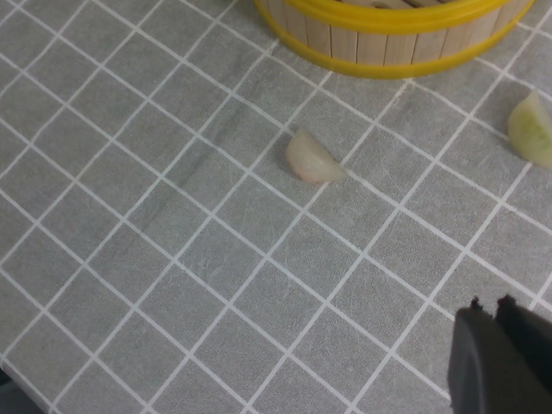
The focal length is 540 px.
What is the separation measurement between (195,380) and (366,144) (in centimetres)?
19.5

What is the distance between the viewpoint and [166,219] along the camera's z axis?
0.380 m

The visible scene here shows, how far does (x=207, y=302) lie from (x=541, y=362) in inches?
11.28

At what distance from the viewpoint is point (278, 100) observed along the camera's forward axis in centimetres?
39.7

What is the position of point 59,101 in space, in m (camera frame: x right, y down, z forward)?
(-0.168, -0.082, 0.424)

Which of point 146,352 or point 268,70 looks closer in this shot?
point 146,352

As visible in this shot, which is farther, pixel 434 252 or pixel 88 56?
pixel 88 56

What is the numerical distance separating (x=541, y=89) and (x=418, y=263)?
14.9 centimetres

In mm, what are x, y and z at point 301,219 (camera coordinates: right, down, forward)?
(17, 8, 367)

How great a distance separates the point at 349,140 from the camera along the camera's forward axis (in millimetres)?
381

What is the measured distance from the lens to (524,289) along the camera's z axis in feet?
1.095

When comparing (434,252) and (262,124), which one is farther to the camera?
(262,124)

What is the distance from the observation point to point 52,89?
16.87 inches

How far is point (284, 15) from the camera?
373 millimetres

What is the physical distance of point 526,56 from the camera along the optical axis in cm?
38.2

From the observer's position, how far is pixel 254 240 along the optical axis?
0.367 metres

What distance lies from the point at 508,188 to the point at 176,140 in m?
0.233
